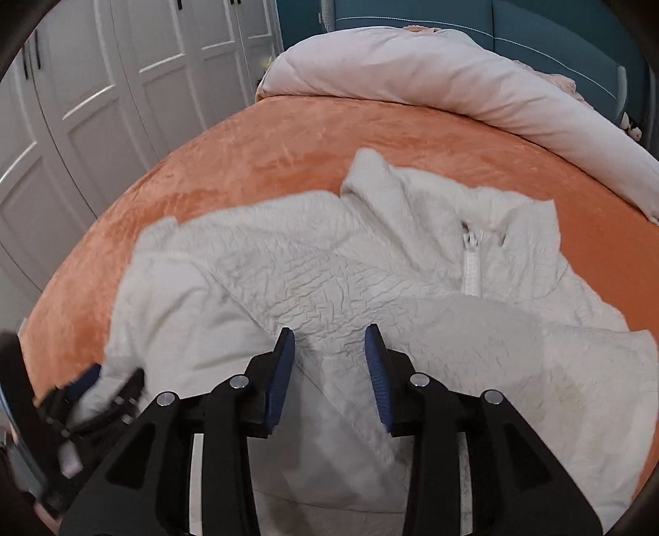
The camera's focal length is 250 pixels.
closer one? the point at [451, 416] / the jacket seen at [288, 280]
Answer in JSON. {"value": "point at [451, 416]"}
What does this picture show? A black gripper with dark blue pads is held over a white quilted garment lying on an orange-covered bed, with white cupboard doors to the left and a teal headboard behind.
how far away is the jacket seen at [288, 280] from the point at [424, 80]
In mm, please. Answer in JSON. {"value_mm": 607}
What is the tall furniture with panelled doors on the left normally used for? Storing clothes and other belongings
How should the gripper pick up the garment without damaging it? Gently pinch a fold of fabric
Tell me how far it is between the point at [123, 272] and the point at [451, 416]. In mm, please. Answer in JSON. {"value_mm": 352}
